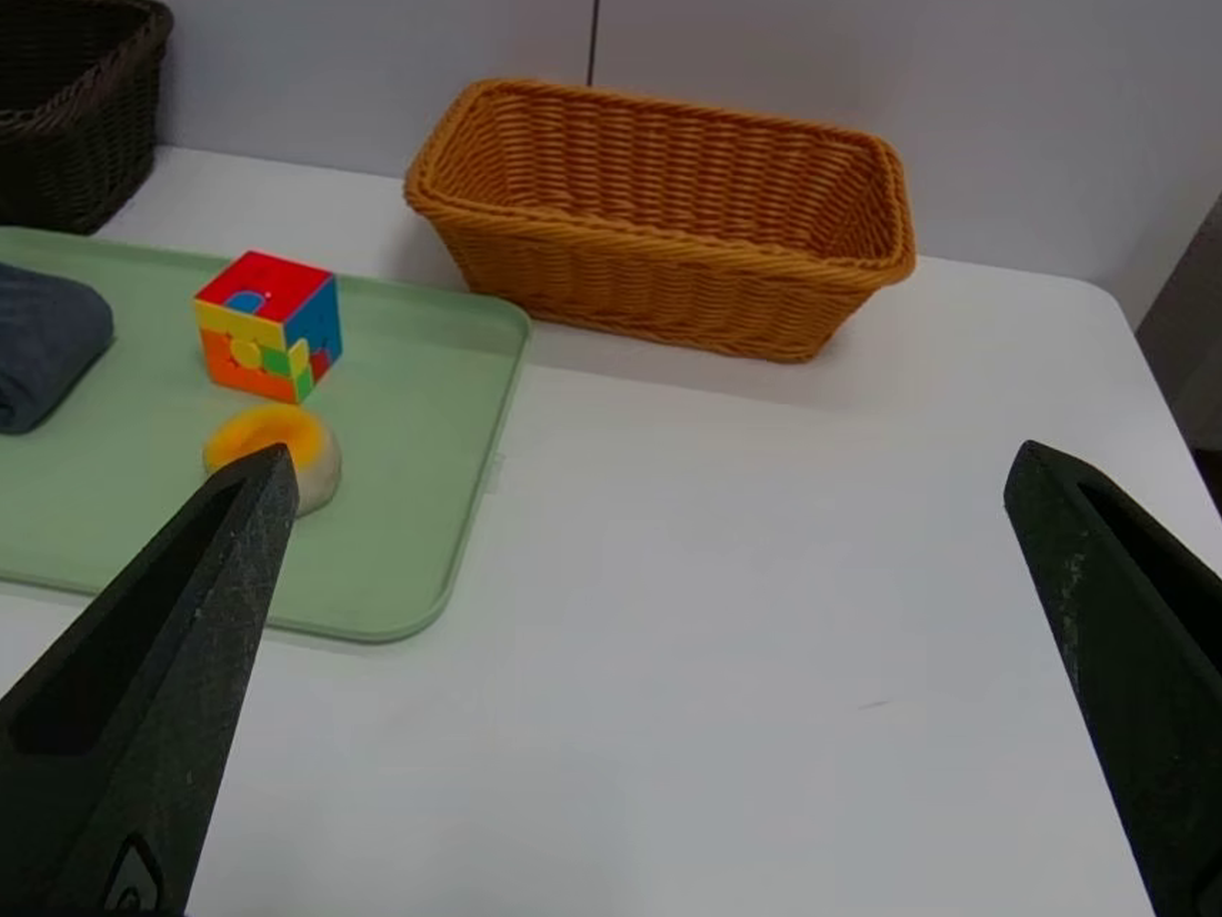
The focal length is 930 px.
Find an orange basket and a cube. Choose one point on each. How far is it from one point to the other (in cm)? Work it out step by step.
Orange basket: pixel (704, 254), depth ≈ 49.6 cm
Cube: pixel (266, 309), depth ≈ 47.7 cm
Difference in the image plane ≈ 23.1 cm
Depth difference = 49.6 - 47.7 = 1.9 cm
Distance = sqrt(difference in the image plane^2 + depth difference^2) = sqrt(23.1^2 + 1.9^2) = 23.2 cm
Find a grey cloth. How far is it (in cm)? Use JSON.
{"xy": [6, 340], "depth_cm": 46.5}
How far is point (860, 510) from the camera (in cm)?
48.5
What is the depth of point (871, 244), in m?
0.556
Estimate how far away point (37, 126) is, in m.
0.525
